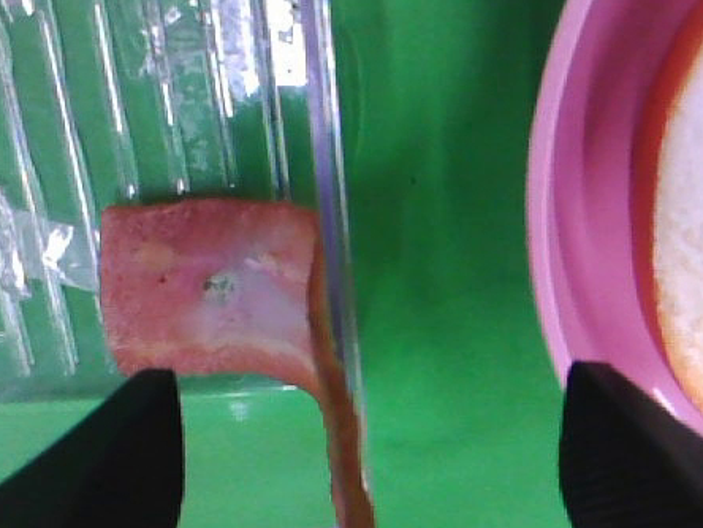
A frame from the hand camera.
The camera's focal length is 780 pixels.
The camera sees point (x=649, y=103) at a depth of 5.6 inches.
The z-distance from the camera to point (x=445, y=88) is 6.3 inches.
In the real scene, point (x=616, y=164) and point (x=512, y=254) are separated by 1.3 inches, point to point.
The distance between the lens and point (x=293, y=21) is 6.1 inches.
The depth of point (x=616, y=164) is 6.0 inches.
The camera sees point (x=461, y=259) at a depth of 6.9 inches.
